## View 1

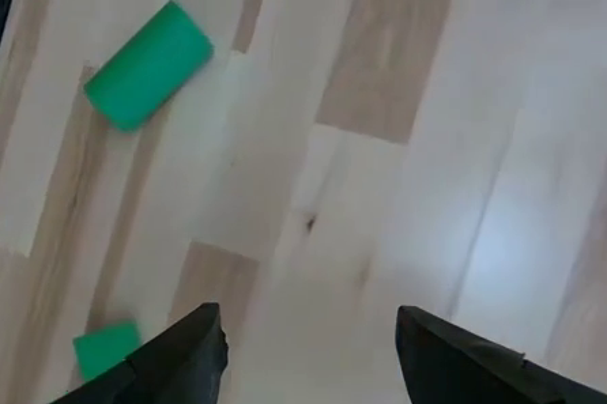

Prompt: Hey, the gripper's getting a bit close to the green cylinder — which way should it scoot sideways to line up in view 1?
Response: Left.

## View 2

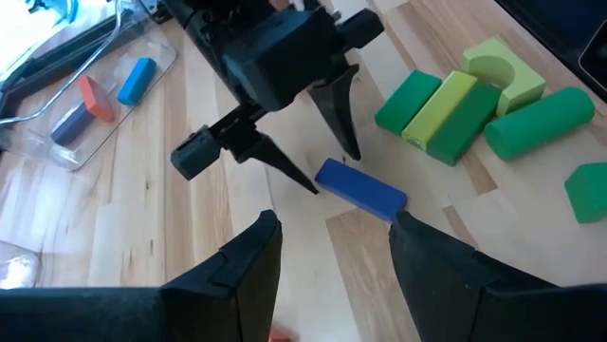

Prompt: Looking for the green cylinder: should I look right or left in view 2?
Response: Right.

